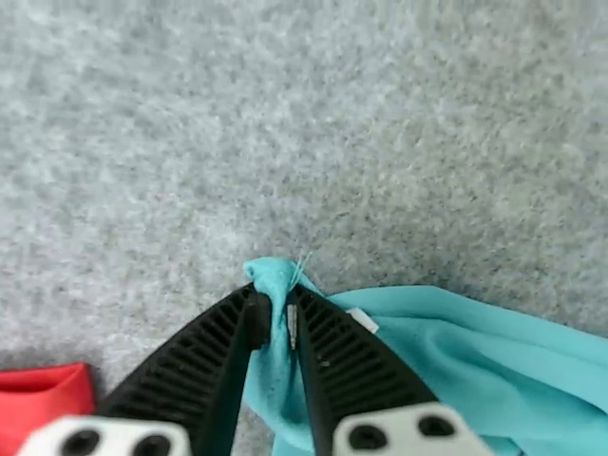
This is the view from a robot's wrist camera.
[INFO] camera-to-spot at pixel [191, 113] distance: 11 cm
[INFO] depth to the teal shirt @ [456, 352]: 12 cm
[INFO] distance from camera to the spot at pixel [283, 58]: 11 cm
